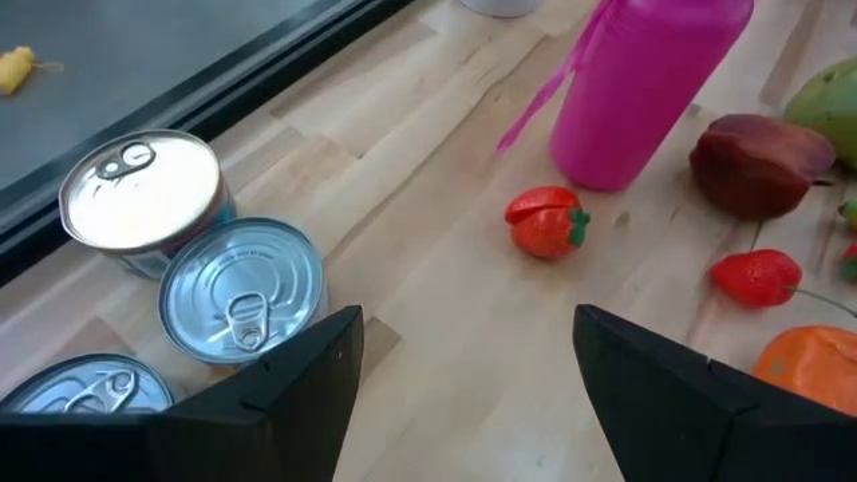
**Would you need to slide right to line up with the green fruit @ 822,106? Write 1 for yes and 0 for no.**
1

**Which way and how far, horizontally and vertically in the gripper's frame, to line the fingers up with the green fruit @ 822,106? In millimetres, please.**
Move 282 mm right and 43 mm up.

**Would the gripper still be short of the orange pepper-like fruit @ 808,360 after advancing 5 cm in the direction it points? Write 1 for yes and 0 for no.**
1

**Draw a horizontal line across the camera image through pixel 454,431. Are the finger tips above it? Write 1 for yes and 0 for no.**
1.

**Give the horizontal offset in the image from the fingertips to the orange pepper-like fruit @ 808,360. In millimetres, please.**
Estimate: 178 mm right.

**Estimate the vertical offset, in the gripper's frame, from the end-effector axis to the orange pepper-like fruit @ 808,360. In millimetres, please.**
It's 72 mm down in the gripper's frame.

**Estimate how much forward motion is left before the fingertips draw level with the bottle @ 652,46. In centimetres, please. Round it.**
I'd say 14 cm.

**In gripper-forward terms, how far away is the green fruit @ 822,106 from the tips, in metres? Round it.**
0.24 m ahead.

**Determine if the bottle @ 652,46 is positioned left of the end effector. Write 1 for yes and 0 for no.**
0

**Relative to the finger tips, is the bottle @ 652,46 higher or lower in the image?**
In the image, the bottle @ 652,46 appears higher than the finger tips.

